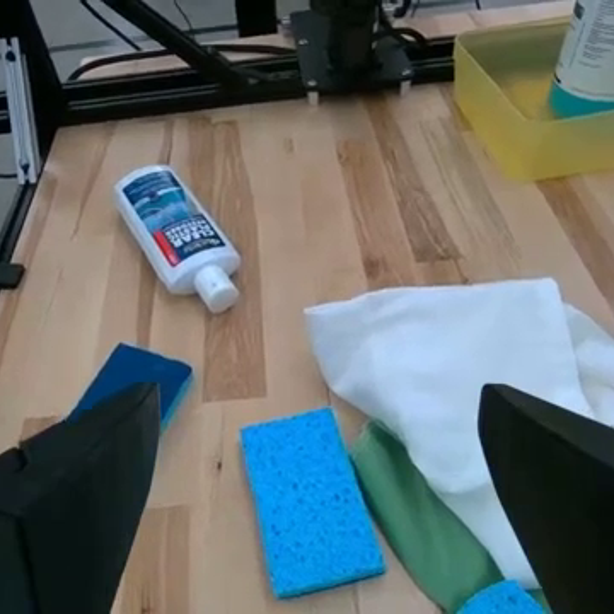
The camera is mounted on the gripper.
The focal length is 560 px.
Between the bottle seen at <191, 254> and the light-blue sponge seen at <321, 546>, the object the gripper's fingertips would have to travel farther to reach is the bottle.
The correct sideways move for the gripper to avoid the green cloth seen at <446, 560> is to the left.
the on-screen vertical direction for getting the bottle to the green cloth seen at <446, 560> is down
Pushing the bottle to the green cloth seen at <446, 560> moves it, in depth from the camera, closer
